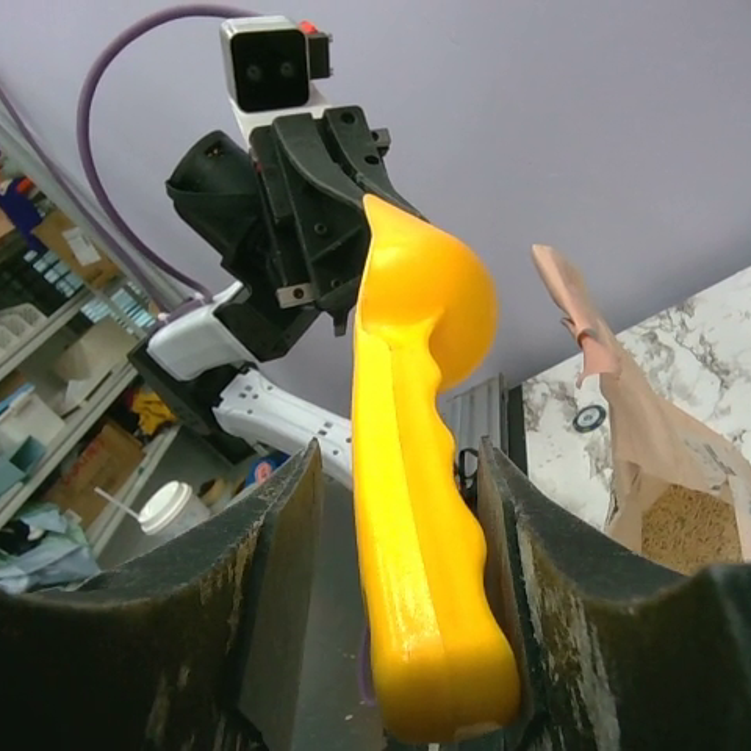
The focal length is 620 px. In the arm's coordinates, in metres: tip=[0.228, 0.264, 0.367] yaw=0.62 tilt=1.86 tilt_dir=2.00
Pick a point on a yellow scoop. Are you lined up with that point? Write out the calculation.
Yellow scoop: at (426, 316)
Spot straight below the gripper: (399, 460)
Offset right in the picture ≈ 0.014 m
Offset up in the picture ≈ 0.048 m
Picture right, in the arm's axes = (cos(yaw), sin(yaw)) = (cos(0.62), sin(0.62)) = (0.814, 0.581)
Picture up, in the arm's axes = (-sin(yaw), cos(yaw)) = (-0.581, 0.814)
Move = offset right × picture right + offset up × picture up = 0.014 × (0.814, 0.581) + 0.048 × (-0.581, 0.814) = (-0.016, 0.047) m
Goal = tip + move = (0.228, 0.264) + (-0.016, 0.047) = (0.212, 0.311) m
Length of the move = √((-0.016)² + 0.047²) = 0.050 m
Lined up (within 0.02 m)? 0.050 ≥ 0.02, so no
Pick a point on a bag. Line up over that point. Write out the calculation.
Bag: at (693, 507)
Spot straight below the gripper: (399, 460)
Offset right in the picture ≈ 0.052 m
Offset up in the picture ≈ 0.205 m (measured in the arm's xy plane; from this camera angle, the point appears below the landing spot)
Picture right, in the arm's axes = (cos(yaw), sin(yaw)) = (cos(0.62), sin(0.62)) = (0.814, 0.581)
Picture up, in the arm's axes = (-sin(yaw), cos(yaw)) = (-0.581, 0.814)
Move = offset right × picture right + offset up × picture up = 0.052 × (0.814, 0.581) + 0.205 × (-0.581, 0.814) = (-0.077, 0.197) m
Goal = tip + move = (0.228, 0.264) + (-0.077, 0.197) = (0.151, 0.461) m
Length of the move = √((-0.077)² + 0.197²) = 0.212 m
Lined up to begin with (within 0.02 m)? 0.212 ≥ 0.02, so no
